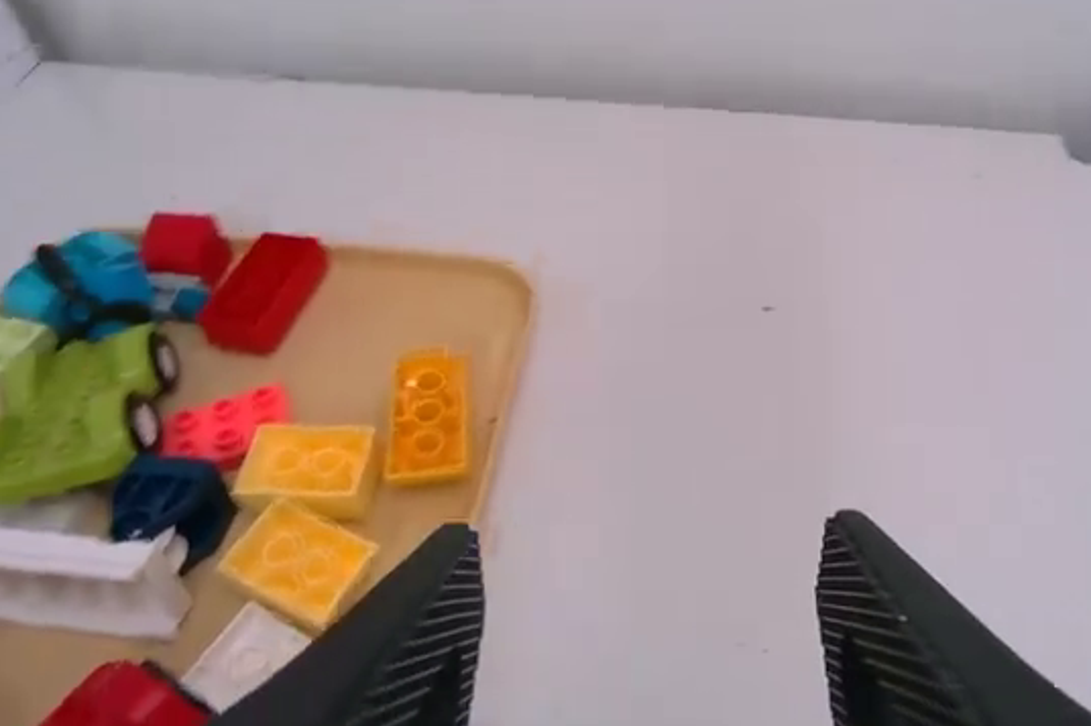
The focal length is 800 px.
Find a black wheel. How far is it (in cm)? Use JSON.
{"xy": [163, 354], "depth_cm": 36.3}
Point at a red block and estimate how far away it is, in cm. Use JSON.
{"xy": [261, 295], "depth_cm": 38.1}
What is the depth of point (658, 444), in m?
0.352
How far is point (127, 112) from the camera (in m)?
0.524
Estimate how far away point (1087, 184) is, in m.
0.490
